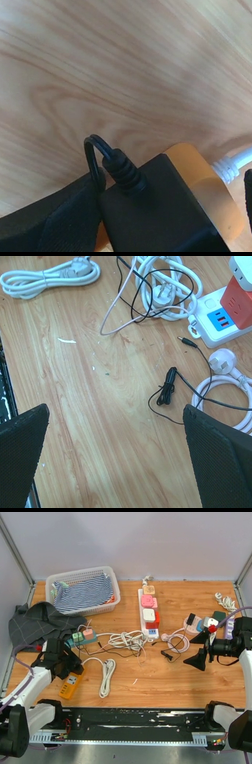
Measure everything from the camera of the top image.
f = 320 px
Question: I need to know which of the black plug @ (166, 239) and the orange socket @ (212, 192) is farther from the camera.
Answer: the orange socket

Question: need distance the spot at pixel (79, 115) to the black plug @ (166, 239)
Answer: approx. 0.068 meters

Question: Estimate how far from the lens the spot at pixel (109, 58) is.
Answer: approx. 0.132 meters

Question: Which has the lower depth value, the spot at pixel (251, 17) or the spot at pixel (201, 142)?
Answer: the spot at pixel (251, 17)

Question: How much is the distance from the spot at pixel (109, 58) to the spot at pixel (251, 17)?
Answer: approx. 0.068 meters

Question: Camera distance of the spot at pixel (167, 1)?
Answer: approx. 0.128 meters

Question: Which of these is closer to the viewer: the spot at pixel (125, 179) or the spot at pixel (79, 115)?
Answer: the spot at pixel (125, 179)

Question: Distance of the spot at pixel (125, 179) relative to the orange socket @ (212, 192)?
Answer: approx. 0.038 meters

